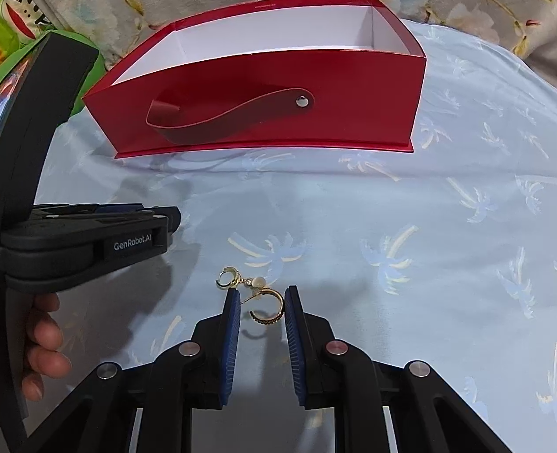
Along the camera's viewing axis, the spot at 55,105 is 7 centimeters out.
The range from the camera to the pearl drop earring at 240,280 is 17 centimeters.
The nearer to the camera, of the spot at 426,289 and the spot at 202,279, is the spot at 426,289.
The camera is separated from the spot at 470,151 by 21 centimeters.
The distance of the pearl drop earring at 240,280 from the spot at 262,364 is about 5 centimeters.
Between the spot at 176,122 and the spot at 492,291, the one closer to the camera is the spot at 492,291.
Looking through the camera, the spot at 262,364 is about 13 centimeters away.
